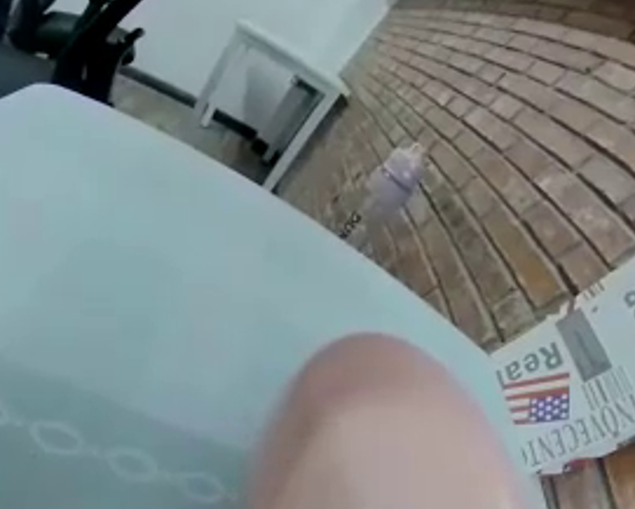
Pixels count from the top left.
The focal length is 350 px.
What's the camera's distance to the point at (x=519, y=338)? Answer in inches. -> 17.7 inches
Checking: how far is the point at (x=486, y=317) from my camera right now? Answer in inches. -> 22.6 inches
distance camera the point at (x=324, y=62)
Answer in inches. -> 100.9 inches
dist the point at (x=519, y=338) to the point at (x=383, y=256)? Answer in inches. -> 19.4 inches
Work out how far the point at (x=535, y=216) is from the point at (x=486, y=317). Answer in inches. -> 7.7 inches
